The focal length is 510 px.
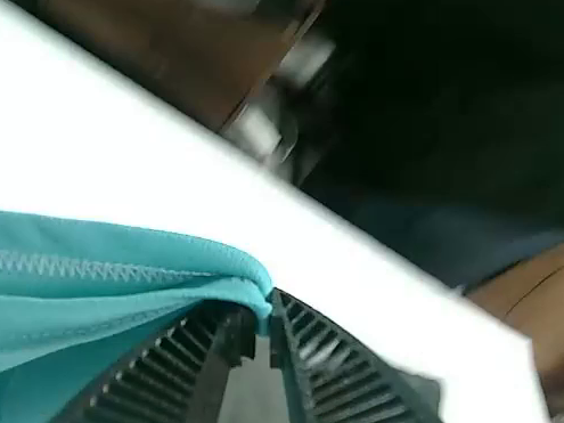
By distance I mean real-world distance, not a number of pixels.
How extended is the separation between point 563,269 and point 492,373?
1402mm

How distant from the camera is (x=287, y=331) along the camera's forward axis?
0.114 meters

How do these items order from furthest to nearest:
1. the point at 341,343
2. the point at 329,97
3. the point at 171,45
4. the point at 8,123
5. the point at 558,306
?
the point at 329,97 → the point at 558,306 → the point at 171,45 → the point at 8,123 → the point at 341,343

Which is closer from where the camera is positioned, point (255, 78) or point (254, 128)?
point (255, 78)

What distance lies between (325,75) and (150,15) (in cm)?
102.9

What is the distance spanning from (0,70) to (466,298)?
6.417 ft

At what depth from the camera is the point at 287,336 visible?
112mm

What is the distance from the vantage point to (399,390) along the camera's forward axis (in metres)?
0.091

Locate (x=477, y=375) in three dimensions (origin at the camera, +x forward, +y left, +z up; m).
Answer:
(0.516, -0.199, -0.167)

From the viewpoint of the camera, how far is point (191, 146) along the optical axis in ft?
1.577

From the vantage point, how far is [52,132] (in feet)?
1.296

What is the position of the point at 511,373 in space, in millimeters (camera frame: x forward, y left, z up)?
(555, -250, -177)

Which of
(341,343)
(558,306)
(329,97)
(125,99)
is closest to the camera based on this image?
(341,343)

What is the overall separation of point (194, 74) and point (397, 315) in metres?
0.982

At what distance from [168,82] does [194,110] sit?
93mm

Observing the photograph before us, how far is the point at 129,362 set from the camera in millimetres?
101

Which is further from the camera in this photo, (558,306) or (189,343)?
(558,306)

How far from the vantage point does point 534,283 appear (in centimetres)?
180.0

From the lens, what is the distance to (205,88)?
52.16 inches

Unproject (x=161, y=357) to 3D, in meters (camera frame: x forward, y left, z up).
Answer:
(0.104, 0.024, -0.030)

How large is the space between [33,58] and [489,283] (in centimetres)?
189.6

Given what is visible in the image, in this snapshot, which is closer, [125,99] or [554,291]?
[125,99]

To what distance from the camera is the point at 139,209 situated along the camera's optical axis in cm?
39.6
